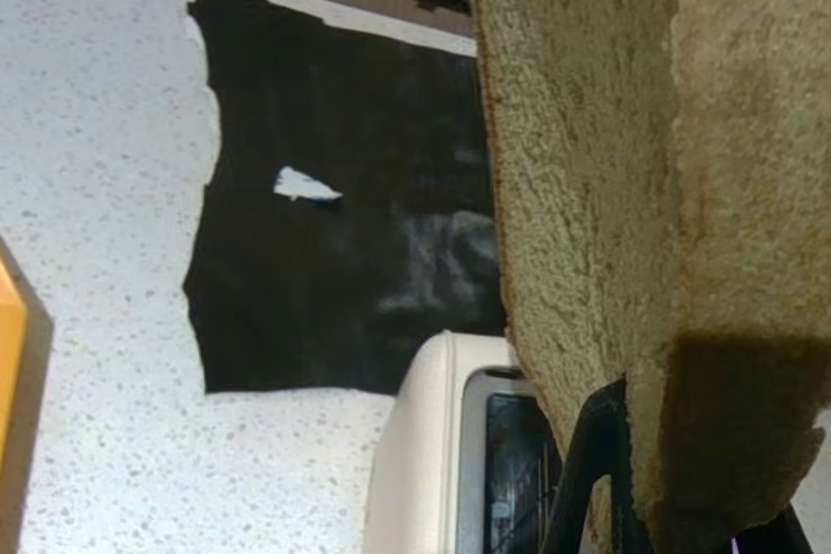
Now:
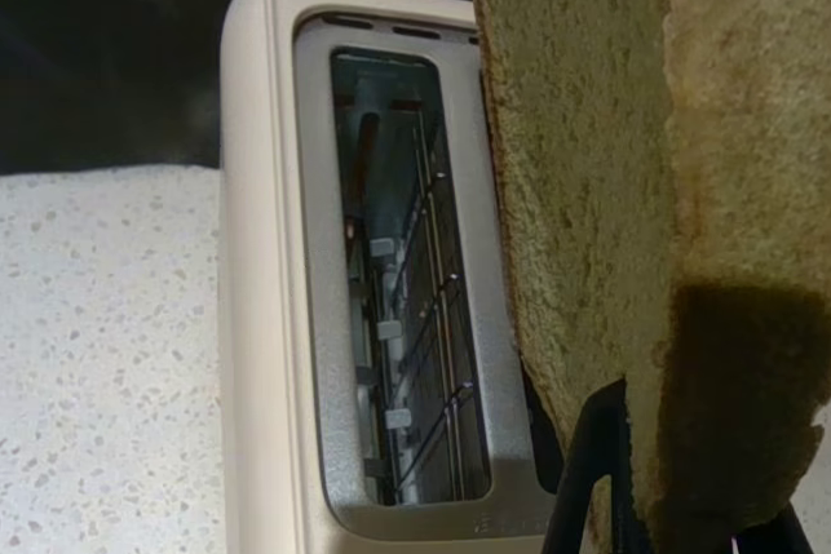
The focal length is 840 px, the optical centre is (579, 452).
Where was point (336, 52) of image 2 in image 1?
[492, 395]
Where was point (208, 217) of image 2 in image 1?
[359, 433]
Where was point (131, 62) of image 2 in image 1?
[317, 303]
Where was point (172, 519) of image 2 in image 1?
out of view
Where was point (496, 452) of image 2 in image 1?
out of view
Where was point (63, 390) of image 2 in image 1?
out of view
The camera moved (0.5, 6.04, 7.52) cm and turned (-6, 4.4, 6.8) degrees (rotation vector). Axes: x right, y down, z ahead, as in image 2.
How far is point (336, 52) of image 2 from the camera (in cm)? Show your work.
Same point in image 1: (492, 395)
Lens distortion: small
With the camera's turn undone = (492, 395) rotated by (6, -4.4, -6.8) degrees = (413, 320)
Shift in y = 320 − 52 = 268 px
Pixels from centre = 320 − 452 = -132 px
Depth = (focal length × move down − pixels from centre × move ahead) ÷ shift = (840 × 6.04 − (-132) × 7.52) ÷ 268 = (5073.6 − (-992.64)) ÷ 268 = 6066.24 ÷ 268 = 22.6 cm
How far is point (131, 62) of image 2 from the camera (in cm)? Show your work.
Same point in image 1: (317, 303)
Lens distortion: small
With the camera's turn undone = (317, 303) rotated by (6, -4.4, -6.8) degrees = (215, 243)
Shift in y = 243 − 62 = 181 px
Pixels from centre = 243 − 452 = -209 px
Depth = (focal length × move down − pixels from centre × move ahead) ÷ shift = (840 × 6.04 − (-209) × 7.52) ÷ 181 = (5073.6 − (-1571.68)) ÷ 181 = 6645.28 ÷ 181 = 36.7 cm
